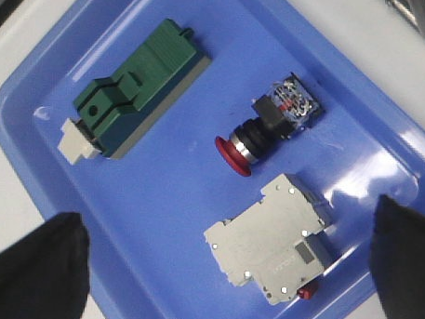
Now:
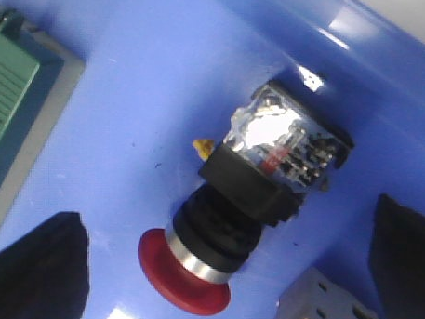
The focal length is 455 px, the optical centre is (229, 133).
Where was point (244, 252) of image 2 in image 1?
[263, 147]
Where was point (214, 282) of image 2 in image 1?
[249, 161]
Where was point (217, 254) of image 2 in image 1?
[251, 144]
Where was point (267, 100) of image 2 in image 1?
[288, 80]
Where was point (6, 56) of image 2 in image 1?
[183, 45]
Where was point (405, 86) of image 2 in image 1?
[346, 83]
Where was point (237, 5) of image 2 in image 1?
[287, 44]
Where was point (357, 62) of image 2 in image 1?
[329, 71]
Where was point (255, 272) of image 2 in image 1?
[266, 174]
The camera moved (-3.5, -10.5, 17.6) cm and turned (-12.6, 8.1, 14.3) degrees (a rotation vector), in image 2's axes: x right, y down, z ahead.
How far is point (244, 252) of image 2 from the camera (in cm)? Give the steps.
In image 1: (263, 147)
Lens distortion: small
With the camera's turn undone = (263, 147) rotated by (12.6, -8.1, -14.3) degrees = (189, 46)
Parallax in y = 46 − 252 = -206 px
Pixels from centre = 46 − 133 = -87 px
Depth = (focal length × move down − pixels from centre × move ahead) ÷ parallax = (455 × (-10.5) − (-87) × 17.6) ÷ (-206) = (-4777.5 − (-1531.2)) ÷ (-206) = -3246.3 ÷ (-206) = 15.8 cm
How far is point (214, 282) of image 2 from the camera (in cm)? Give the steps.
In image 1: (249, 161)
Lens distortion: small
With the camera's turn undone = (249, 161) rotated by (12.6, -8.1, -14.3) degrees = (179, 63)
Parallax in y = 63 − 282 = -219 px
Pixels from centre = 63 − 133 = -70 px
Depth = (focal length × move down − pixels from centre × move ahead) ÷ parallax = (455 × (-10.5) − (-70) × 17.6) ÷ (-219) = (-4777.5 − (-1232)) ÷ (-219) = -3545.5 ÷ (-219) = 16.2 cm
